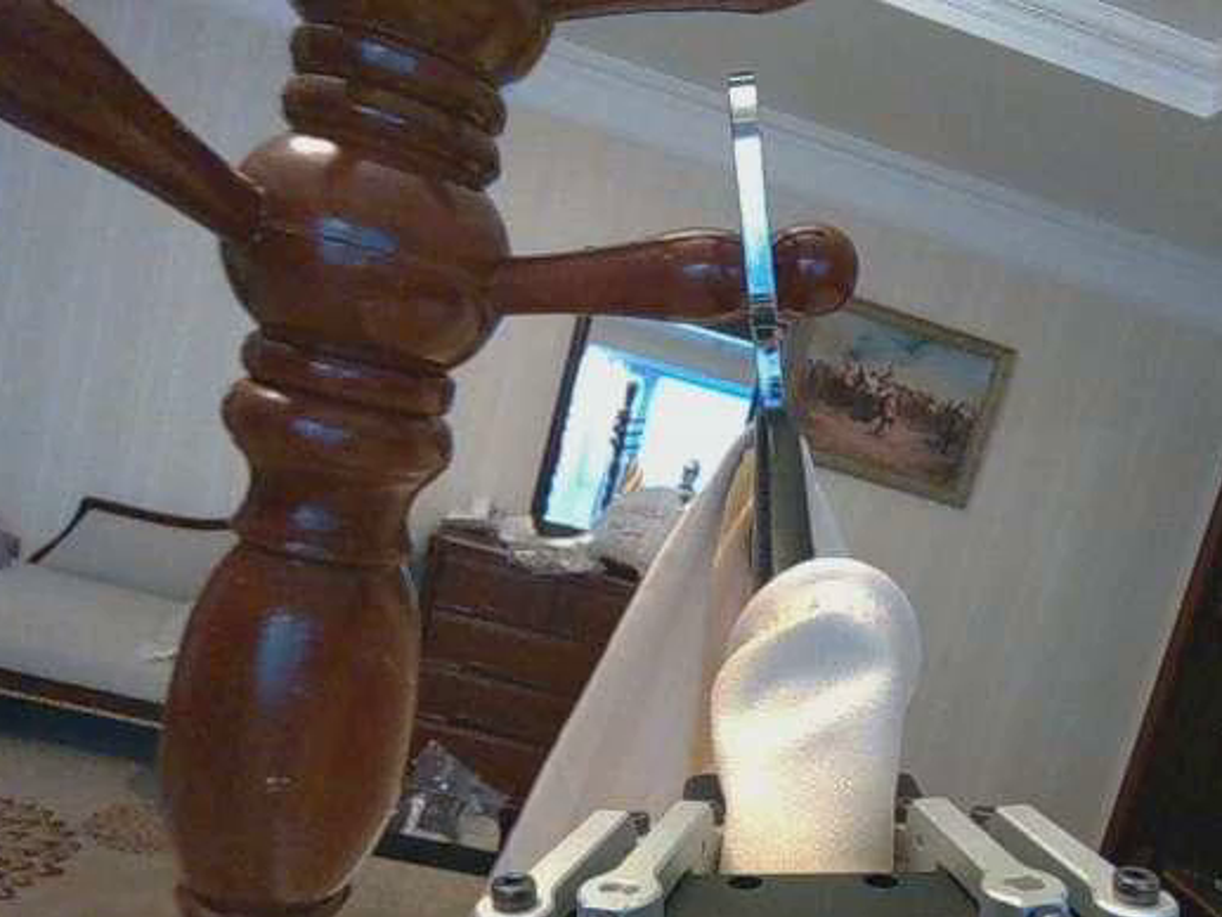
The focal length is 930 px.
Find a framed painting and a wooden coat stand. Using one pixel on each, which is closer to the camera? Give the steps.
Framed painting: pixel (894, 391), depth ≈ 341.6 cm
Wooden coat stand: pixel (365, 246), depth ≈ 26.5 cm
Depths: 26.5 < 341.6
Closer: wooden coat stand
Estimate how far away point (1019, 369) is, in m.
3.47
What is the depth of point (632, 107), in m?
3.16
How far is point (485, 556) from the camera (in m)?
2.83
